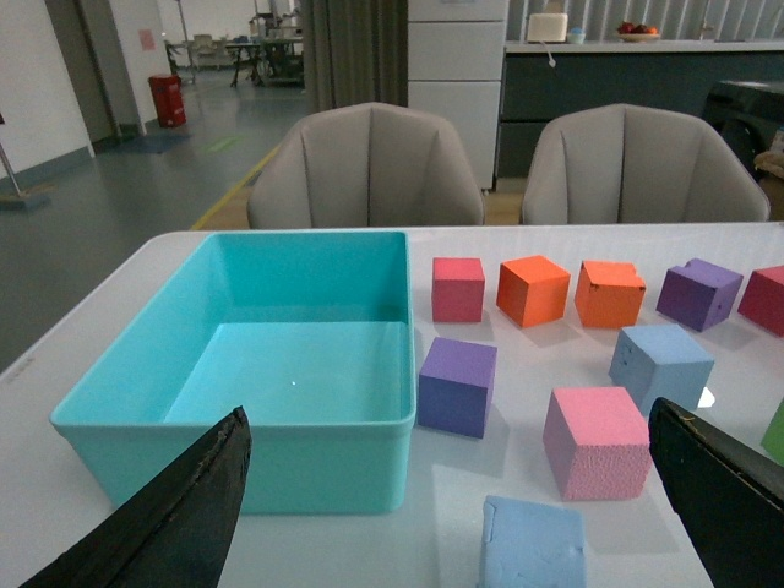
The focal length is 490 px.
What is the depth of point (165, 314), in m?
0.46
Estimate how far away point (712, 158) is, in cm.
97.5
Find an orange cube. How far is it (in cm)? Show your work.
Pixel: (532, 284)
Opposite edges: (528, 326), (537, 256)
Apparent size = sqrt((537 - 528)^2 + (326 - 256)^2) = 71 px
Actual size: about 8.5 cm
Distance = focal length * actual size / apparent size = 490 * 8.5 / 71 = 58.7 cm
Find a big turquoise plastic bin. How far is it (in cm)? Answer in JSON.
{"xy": [287, 325], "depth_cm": 58.6}
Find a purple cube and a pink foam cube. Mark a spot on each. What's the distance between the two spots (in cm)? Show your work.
Purple cube: pixel (458, 368), depth: about 41.2 cm
Pink foam cube: pixel (594, 437), depth: about 34.4 cm
Offset across the image: about 9.6 cm
Depth offset = 41.2 - 34.4 = 6.8 cm
Total distance = sqrt(offset across the image^2 + depth offset^2) = sqrt(9.6^2 + 6.8^2) = 11.8 cm
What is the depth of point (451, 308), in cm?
57.6
